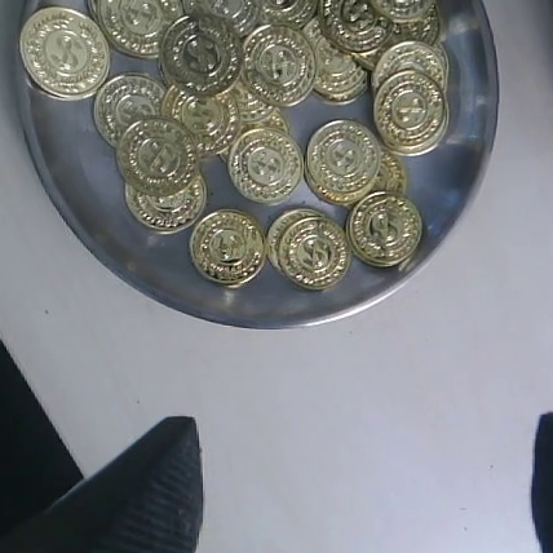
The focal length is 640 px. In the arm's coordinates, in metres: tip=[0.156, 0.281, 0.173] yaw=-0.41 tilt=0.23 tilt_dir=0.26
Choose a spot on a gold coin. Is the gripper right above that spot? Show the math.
Gold coin: pixel (63, 48)
Spot straight below the gripper: (287, 274)
Error right in the image ≈ -0.090 m
Error up in the image ≈ 0.093 m
Image right, in the arm's axes = (cos(yaw), sin(yaw)) = (cos(-0.41), sin(-0.41)) = (0.917, -0.399)
Image up, in the arm's axes = (-sin(yaw), cos(yaw)) = (0.399, 0.917)
Move = error right * image right + error up * image up = -0.090 * (0.917, -0.399) + 0.093 * (0.399, 0.917) = (-0.045, 0.121) m
New position = tip + move = (0.156, 0.281) + (-0.045, 0.121) = (0.111, 0.402) m
Length of the move = sqrt((-0.045)^2 + 0.121^2) = 0.129 m
Lined up (within 0.02 m)? 0.129 >= 0.02, so no
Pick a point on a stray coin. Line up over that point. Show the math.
Stray coin: pixel (228, 248)
Spot straight below the gripper: (287, 274)
Error right in the image ≈ -0.027 m
Error up in the image ≈ 0.012 m
Image right, in the arm's axes = (cos(yaw), sin(yaw)) = (cos(-0.41), sin(-0.41)) = (0.917, -0.399)
Image up, in the arm's axes = (-sin(yaw), cos(yaw)) = (0.399, 0.917)
Move = error right * image right + error up * image up = -0.027 * (0.917, -0.399) + 0.012 * (0.399, 0.917) = (-0.020, 0.022) m
New position = tip + move = (0.156, 0.281) + (-0.020, 0.022) = (0.136, 0.303) m
Length of the move = sqrt((-0.020)^2 + 0.022^2) = 0.030 m
Already lined up (within 0.02 m)? 0.030 >= 0.02, so no
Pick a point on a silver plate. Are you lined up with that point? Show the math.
Silver plate: pixel (75, 164)
Spot straight below the gripper: (287, 274)
Error right in the image ≈ -0.089 m
Error up in the image ≈ 0.047 m
Image right, in the arm's axes = (cos(yaw), sin(yaw)) = (cos(-0.41), sin(-0.41)) = (0.917, -0.399)
Image up, in the arm's axes = (-sin(yaw), cos(yaw)) = (0.399, 0.917)
Move = error right * image right + error up * image up = -0.089 * (0.917, -0.399) + 0.047 * (0.399, 0.917) = (-0.063, 0.079) m
New position = tip + move = (0.156, 0.281) + (-0.063, 0.079) = (0.093, 0.360) m
Length of the move = sqrt((-0.063)^2 + 0.079^2) = 0.101 m
Lined up (within 0.02 m)? 0.101 >= 0.02, so no
